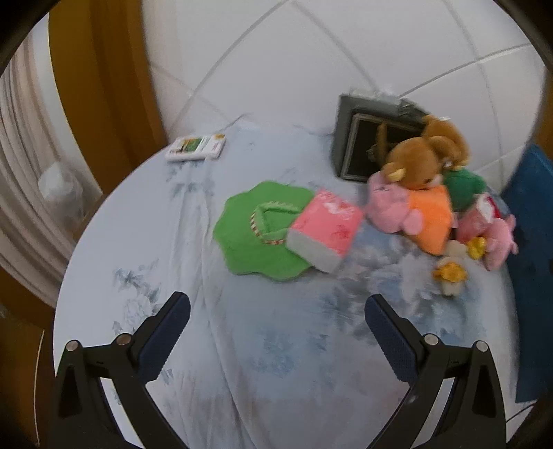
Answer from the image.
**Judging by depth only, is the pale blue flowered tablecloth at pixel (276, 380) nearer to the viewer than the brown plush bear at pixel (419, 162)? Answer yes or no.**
yes

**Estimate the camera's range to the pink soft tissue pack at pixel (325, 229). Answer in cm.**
The depth is 29 cm.

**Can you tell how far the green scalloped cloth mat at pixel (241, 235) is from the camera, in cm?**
Depth: 36 cm.

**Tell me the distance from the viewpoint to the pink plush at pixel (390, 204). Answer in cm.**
Looks like 34 cm.

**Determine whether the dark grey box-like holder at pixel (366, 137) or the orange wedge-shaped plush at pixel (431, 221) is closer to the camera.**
It looks like the orange wedge-shaped plush is nearer.

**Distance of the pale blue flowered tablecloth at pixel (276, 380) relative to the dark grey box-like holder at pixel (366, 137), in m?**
~0.45 m

